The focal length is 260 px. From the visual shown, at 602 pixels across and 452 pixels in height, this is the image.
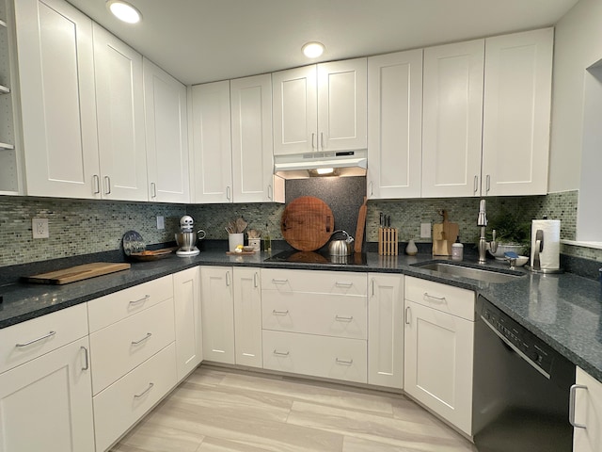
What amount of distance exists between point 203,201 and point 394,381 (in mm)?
2064

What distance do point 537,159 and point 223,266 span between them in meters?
2.29

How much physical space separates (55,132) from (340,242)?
1.88 meters

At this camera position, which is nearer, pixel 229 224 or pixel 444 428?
pixel 444 428

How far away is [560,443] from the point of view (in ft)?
2.56

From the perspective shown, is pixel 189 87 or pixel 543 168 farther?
pixel 189 87

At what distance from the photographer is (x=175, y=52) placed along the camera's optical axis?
6.13 feet

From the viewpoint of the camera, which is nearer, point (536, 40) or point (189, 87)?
point (536, 40)

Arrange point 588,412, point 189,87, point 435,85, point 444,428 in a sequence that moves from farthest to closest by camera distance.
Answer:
point 189,87 > point 435,85 > point 444,428 > point 588,412

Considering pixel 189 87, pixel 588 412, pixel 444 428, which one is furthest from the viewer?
pixel 189 87

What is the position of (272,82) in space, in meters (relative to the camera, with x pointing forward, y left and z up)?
(2.15, 0.23, 1.17)

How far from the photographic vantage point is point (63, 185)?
54.7 inches

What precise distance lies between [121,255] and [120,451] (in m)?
1.25

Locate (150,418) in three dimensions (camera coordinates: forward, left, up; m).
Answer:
(1.63, 0.93, -1.19)

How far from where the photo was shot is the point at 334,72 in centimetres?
201

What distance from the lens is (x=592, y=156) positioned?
1442 mm

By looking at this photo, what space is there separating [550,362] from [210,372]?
6.92 feet

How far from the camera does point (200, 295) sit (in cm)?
209

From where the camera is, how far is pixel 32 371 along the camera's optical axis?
1.02 meters

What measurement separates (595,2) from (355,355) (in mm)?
2369

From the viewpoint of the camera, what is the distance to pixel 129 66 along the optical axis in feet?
5.88

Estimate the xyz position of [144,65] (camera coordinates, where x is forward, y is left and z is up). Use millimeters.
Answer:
(1908, 1131, 1158)

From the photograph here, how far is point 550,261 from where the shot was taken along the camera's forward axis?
1524 mm
